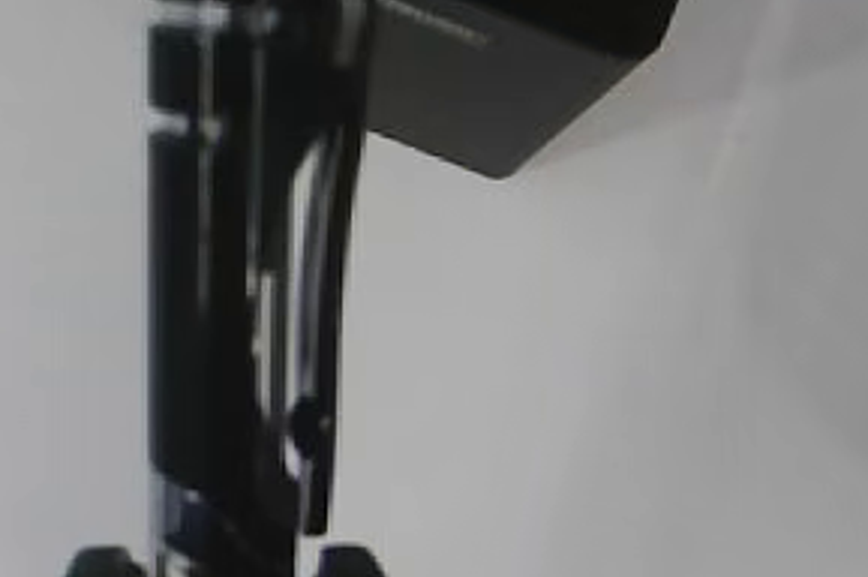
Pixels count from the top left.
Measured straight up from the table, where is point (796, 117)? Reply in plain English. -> Its height is 0mm.
